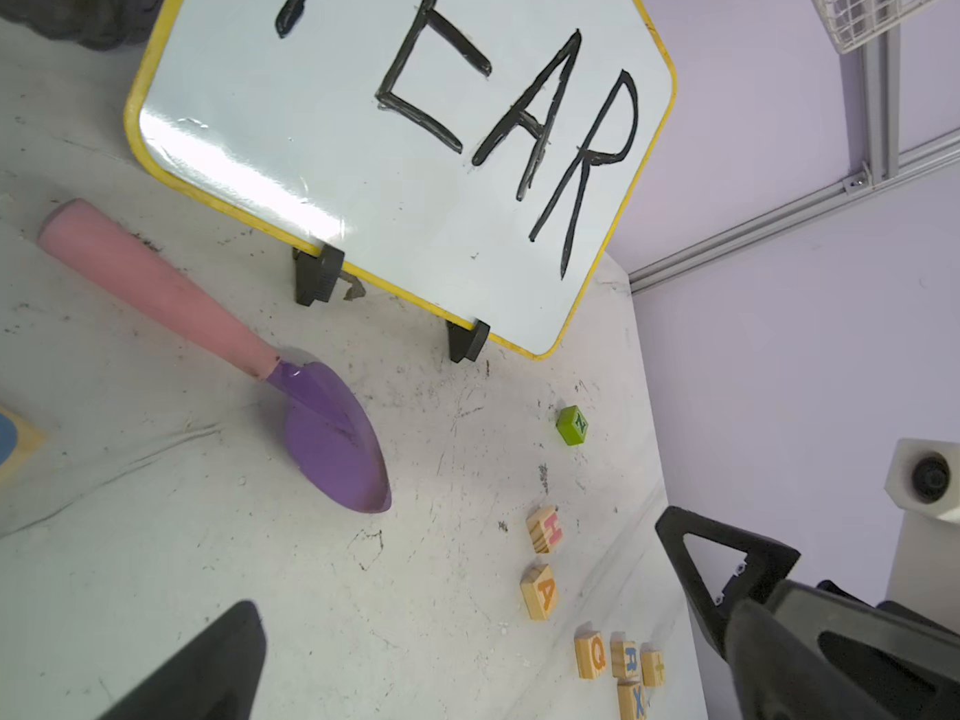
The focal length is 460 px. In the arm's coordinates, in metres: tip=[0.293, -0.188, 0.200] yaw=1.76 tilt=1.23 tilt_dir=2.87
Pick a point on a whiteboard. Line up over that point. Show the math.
Whiteboard: at (331, 87)
Going straight down, the gripper lands at: (159, 646)
Error right in the picture ~ -0.029 m (as if seen from straight overhead; perspective puts the point's pixel right of the landing spot)
Error up in the picture ~ 0.251 m
Picture right, in the arm's axes = (cos(yaw), sin(yaw)) = (cos(1.76), sin(1.76)) = (-0.188, 0.982)
Picture up, in the arm's axes = (-sin(yaw), cos(yaw)) = (-0.982, -0.188)
Move = error right * picture right + error up * picture up = -0.029 * (-0.188, 0.982) + 0.251 * (-0.982, -0.188) = (-0.241, -0.076) m
Target = tip + move = (0.293, -0.188) + (-0.241, -0.076) = (0.052, -0.264) m
Distance to move = sqrt((-0.241)**2 + (-0.076)**2) = 0.253 m
Lined up before the move (within 0.02 m)? 0.253 >= 0.02, so no
